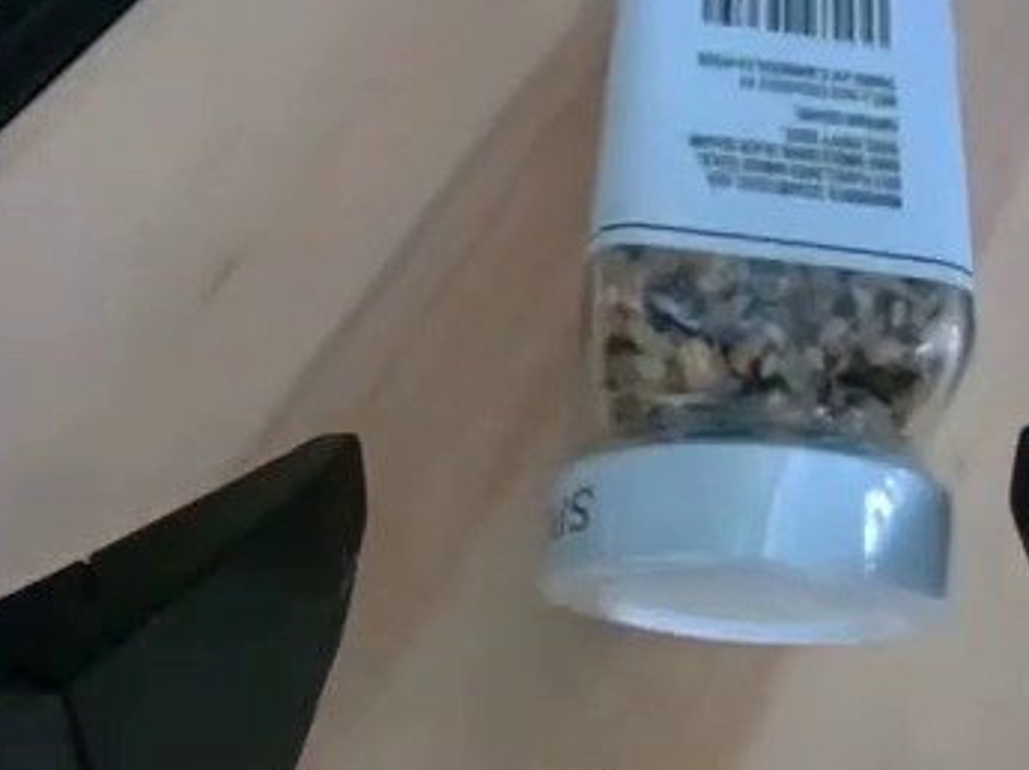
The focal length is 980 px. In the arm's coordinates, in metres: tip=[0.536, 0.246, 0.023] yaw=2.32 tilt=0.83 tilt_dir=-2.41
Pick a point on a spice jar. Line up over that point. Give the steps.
Spice jar: at (776, 237)
Spot straight below the gripper: (716, 485)
Gap right in the image: about 0.004 m
Gap up in the image: about 0.019 m
Image right, in the arm's axes = (cos(yaw), sin(yaw)) = (cos(2.32), sin(2.32)) = (-0.681, 0.732)
Image up, in the arm's axes = (-sin(yaw), cos(yaw)) = (-0.732, -0.681)
Move = gap right * image right + gap up * image up = 0.004 * (-0.681, 0.732) + 0.019 * (-0.732, -0.681) = (-0.017, -0.010) m
New position = tip + move = (0.536, 0.246) + (-0.017, -0.010) = (0.519, 0.236) m
Length of the move = sqrt((-0.017)^2 + (-0.010)^2) = 0.01972 m
Lined up before the move (within 0.02 m)? 0.01972 < 0.02, so yes
